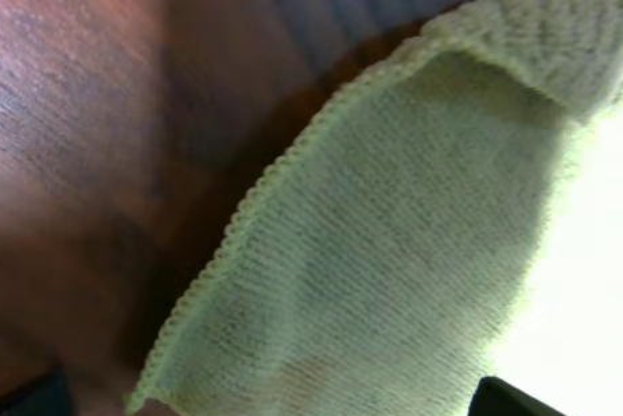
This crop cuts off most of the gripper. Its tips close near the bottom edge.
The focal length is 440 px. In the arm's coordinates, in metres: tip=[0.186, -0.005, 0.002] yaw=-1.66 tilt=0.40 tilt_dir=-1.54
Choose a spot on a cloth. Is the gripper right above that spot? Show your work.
Cloth: pixel (436, 260)
Spot straight below the gripper: (244, 370)
Offset right in the image ≈ 0.057 m
Offset up in the image ≈ 0.017 m
Image right, in the arm's axes = (cos(yaw), sin(yaw)) = (cos(-1.66), sin(-1.66)) = (-0.089, -0.996)
Image up, in the arm's axes = (-sin(yaw), cos(yaw)) = (0.996, -0.089)
Move = offset right · image right + offset up · image up = 0.057 · (-0.089, -0.996) + 0.017 · (0.996, -0.089) = (0.012, -0.058) m
Target = tip + move = (0.186, -0.005) + (0.012, -0.058) = (0.198, -0.063) m
Length of the move = √(0.012² + (-0.058)²) = 0.059 m
Lined up (within 0.02 m)? 0.059 ≥ 0.02, so no
